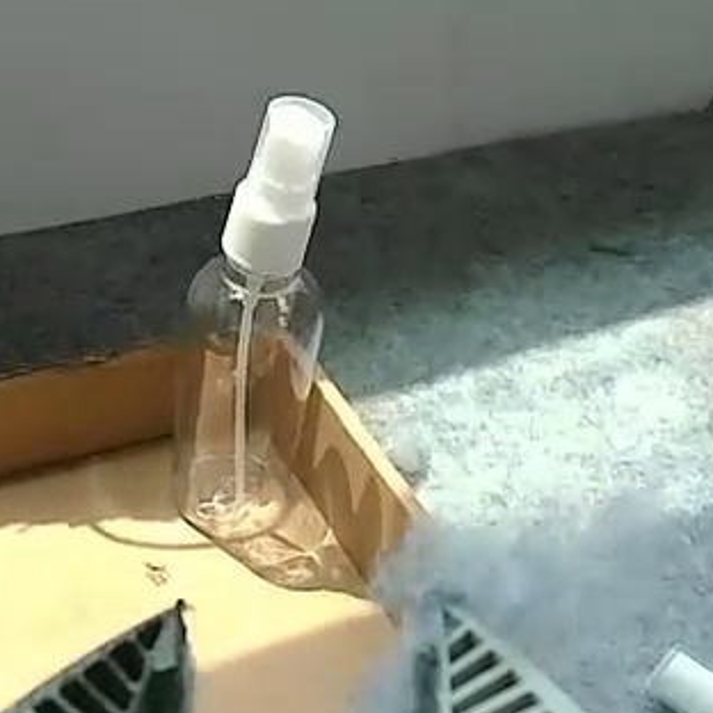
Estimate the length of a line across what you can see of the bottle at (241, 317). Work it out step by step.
Real size ≈ 3.9 cm
Endpoints: (188, 311), (320, 328)
Apparent size = √((320 − 188)² + (328 − 311)²) = 133 px
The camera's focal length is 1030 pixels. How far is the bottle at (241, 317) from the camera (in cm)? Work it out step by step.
Depth = focal length × real size / apparent size = 1030 × 3.9 / 133 = 30.2 cm
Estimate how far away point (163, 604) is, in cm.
32.8
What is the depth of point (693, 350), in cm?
44.3
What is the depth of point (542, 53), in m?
0.51
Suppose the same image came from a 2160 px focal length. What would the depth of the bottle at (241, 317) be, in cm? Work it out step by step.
Depth = focal length × real size / apparent size = 2160 × 3.9 / 133 = 63.3 cm
